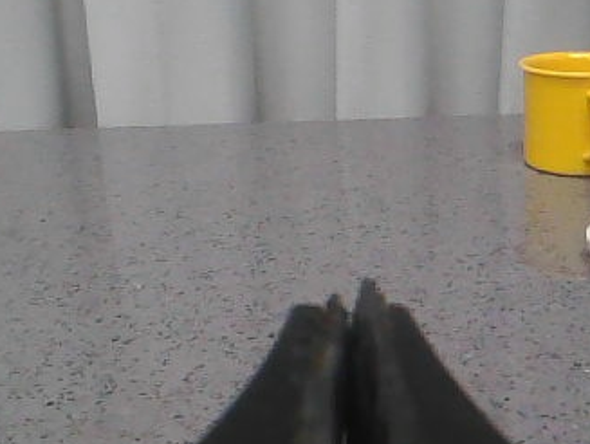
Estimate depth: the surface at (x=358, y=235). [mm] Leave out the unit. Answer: 475
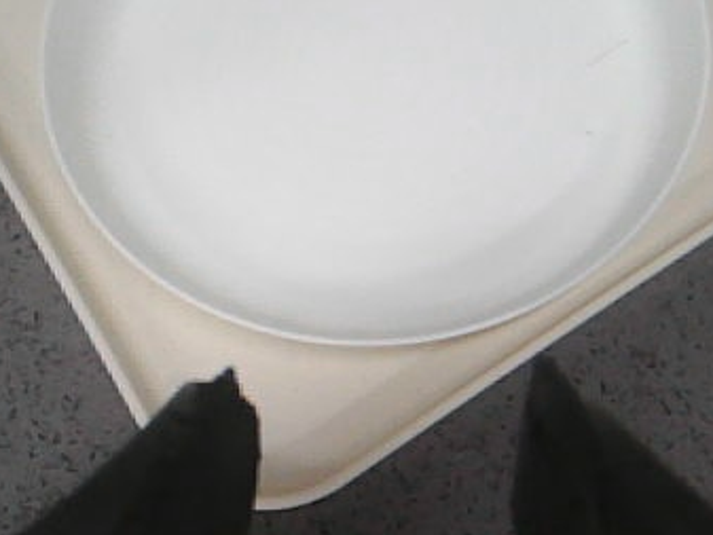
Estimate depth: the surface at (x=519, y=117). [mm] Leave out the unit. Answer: 291
